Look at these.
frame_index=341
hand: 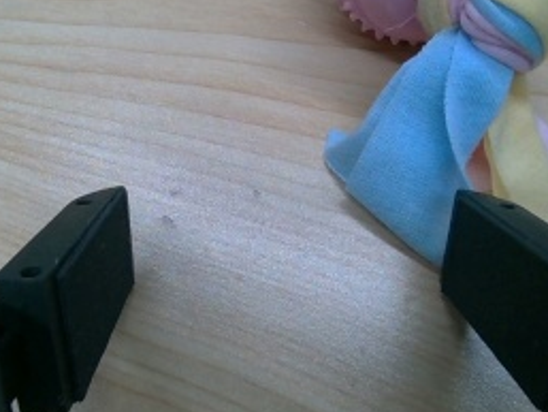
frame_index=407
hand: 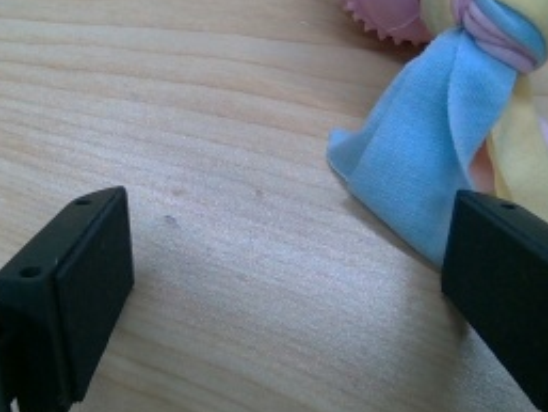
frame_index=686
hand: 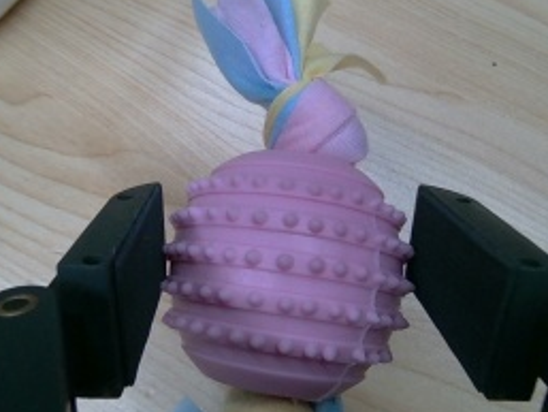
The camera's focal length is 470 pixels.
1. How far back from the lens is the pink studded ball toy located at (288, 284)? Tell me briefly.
Close to 3.3 in.
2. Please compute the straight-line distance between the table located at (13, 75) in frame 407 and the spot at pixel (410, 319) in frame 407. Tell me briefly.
Somewhere around 4.9 in.
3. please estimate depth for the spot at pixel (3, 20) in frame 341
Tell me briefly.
Somewhere near 5.5 in.
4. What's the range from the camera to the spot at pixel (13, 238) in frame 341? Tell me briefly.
Approximately 4.1 in.
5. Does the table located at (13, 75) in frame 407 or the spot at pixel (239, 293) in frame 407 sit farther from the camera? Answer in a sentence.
That's the table located at (13, 75) in frame 407.
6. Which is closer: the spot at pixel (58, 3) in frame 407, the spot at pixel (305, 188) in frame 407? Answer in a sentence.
The spot at pixel (305, 188) in frame 407 is closer to the camera.
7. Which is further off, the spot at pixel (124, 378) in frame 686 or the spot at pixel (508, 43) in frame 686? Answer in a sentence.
The spot at pixel (508, 43) in frame 686, it's more distant.
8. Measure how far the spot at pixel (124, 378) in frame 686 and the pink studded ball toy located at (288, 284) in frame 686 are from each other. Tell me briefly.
Straight line: 1.3 in.
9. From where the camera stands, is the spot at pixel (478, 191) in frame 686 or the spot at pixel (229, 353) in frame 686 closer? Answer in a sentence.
The spot at pixel (229, 353) in frame 686 sits closer.
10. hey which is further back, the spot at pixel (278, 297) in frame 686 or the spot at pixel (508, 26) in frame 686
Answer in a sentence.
The spot at pixel (508, 26) in frame 686 lies farther out.
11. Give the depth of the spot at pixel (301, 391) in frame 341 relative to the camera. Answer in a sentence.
It's 3.7 in away.
